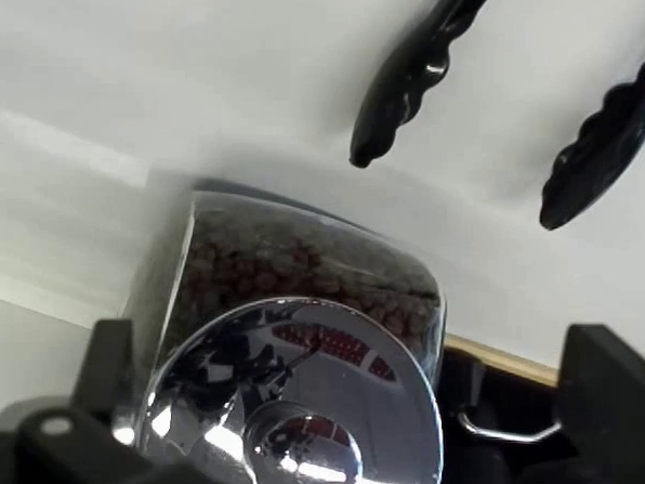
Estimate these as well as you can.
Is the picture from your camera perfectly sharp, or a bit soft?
A bit soft
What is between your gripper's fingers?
A clear jar with a shiny metal lid
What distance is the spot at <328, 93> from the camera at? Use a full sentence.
The depth of the spot at <328, 93> is 0.388 m.
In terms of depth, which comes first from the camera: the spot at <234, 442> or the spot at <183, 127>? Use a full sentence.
Checking the spot at <234, 442> against the spot at <183, 127>, the one with less depth is the spot at <234, 442>.
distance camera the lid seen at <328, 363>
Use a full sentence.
The lid seen at <328, 363> appears at a camera distance of 0.327 m.
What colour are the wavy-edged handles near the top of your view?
The wavy-edged handles are black.
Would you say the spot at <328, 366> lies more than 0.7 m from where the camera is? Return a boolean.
False
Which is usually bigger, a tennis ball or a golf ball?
A tennis ball is usually bigger than a golf ball.
